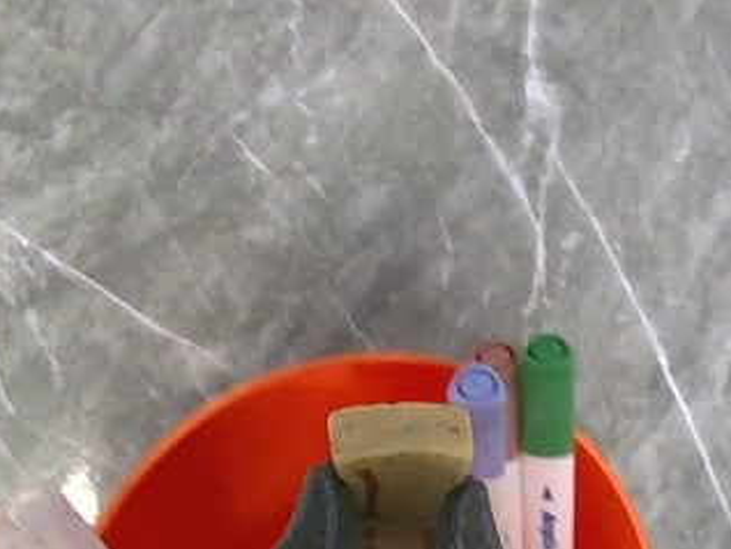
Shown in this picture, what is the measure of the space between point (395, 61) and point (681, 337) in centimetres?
14.6

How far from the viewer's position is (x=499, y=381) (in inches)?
7.57

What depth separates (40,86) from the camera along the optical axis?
30.4cm

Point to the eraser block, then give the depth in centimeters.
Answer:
(400,444), 13.5 centimeters

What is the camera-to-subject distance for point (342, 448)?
5.30 inches

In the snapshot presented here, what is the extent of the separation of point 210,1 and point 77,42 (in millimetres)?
45

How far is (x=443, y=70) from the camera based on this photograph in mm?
331

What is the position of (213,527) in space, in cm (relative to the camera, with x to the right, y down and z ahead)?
(-3.8, 6.3, 22.3)

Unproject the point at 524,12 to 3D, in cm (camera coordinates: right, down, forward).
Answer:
(5.9, -9.5, 34.1)

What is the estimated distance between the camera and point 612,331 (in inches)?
12.95

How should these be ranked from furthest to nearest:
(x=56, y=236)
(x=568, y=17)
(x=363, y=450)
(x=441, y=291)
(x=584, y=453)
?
(x=568, y=17)
(x=441, y=291)
(x=56, y=236)
(x=584, y=453)
(x=363, y=450)

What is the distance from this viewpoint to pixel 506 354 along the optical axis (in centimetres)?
20.4

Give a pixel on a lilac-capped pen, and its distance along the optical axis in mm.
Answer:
(476, 388), 192 mm

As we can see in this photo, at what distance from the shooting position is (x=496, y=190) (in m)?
0.33

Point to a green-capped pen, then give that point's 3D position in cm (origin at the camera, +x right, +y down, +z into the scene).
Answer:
(547,365), at (4.1, 2.0, 19.8)

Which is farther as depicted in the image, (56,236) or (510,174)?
(510,174)

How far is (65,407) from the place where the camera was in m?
0.29

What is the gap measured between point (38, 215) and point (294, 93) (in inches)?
3.63

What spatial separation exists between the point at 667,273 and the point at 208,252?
6.63 inches
